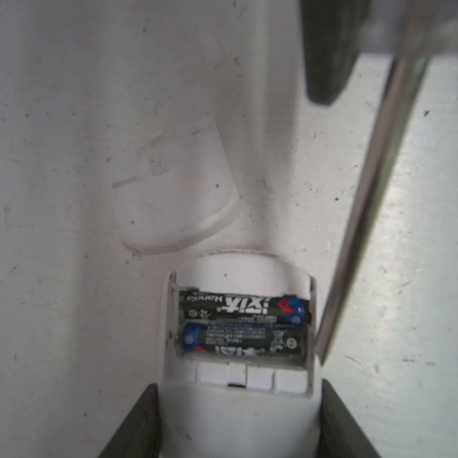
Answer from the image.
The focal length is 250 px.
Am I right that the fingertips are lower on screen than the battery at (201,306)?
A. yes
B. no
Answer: A. yes
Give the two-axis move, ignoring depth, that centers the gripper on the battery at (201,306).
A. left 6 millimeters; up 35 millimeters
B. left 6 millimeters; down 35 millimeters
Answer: A. left 6 millimeters; up 35 millimeters
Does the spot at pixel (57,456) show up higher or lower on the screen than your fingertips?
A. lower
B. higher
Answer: A. lower
